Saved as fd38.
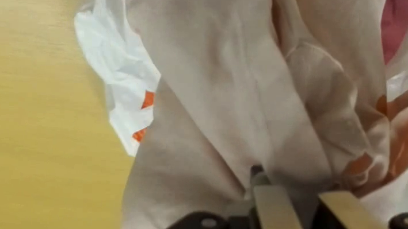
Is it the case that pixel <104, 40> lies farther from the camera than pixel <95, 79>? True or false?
false
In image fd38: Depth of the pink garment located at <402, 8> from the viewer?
Its depth is about 42.4 cm.
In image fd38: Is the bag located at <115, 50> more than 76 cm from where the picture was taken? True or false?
false
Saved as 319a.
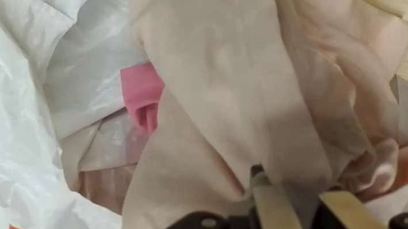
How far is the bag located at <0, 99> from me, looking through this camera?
It's about 29.3 cm away.
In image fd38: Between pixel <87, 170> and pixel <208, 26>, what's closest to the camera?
I'd say pixel <208, 26>.
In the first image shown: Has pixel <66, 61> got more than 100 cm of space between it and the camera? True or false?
false
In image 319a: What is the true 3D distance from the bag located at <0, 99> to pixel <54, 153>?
roughly 5.2 cm
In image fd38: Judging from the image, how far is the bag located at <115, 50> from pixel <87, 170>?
approx 31.4 cm
